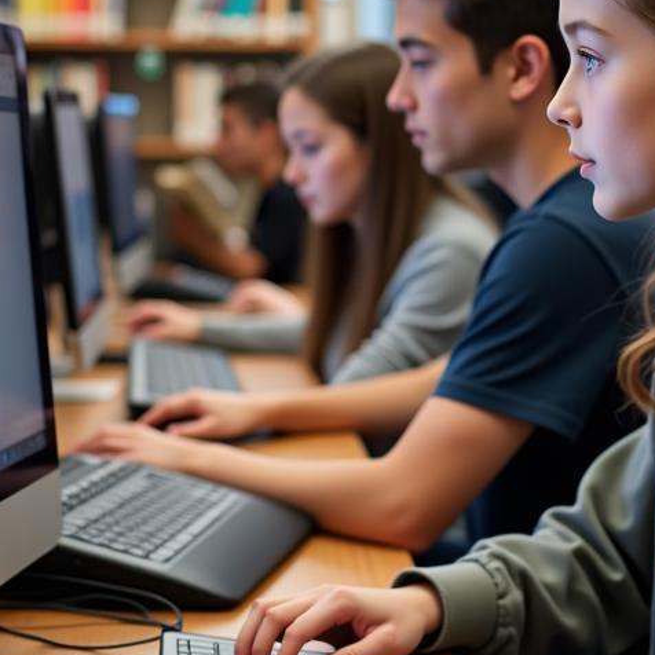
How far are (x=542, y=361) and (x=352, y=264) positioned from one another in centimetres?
107

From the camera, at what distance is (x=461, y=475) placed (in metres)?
1.40

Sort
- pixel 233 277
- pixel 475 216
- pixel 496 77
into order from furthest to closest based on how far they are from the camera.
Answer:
1. pixel 233 277
2. pixel 475 216
3. pixel 496 77

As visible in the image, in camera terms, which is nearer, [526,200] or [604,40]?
[604,40]

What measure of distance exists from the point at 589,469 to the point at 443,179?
1059mm

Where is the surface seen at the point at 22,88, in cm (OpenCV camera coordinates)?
(-24, -19, 117)

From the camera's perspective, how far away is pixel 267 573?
4.22 feet

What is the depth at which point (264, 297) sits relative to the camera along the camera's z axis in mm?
3269

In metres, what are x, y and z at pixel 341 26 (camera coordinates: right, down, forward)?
(0.06, -1.17, 5.71)

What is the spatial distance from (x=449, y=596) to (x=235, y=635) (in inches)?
6.2

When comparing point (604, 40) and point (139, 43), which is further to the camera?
point (139, 43)

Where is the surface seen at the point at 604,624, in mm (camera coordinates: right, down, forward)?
(224, 239, 1182)

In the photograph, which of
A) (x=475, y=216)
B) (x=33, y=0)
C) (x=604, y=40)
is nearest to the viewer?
(x=604, y=40)

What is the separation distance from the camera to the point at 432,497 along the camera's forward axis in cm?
140

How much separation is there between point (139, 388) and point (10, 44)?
95 centimetres

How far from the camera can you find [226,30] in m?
5.55

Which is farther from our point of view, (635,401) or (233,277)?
(233,277)

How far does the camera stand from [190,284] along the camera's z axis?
3768 millimetres

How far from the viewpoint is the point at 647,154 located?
0.96 m

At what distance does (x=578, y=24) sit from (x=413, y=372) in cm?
98

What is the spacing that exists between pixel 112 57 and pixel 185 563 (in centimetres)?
484

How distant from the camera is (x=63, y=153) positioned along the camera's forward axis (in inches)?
89.6

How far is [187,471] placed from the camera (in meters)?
1.52
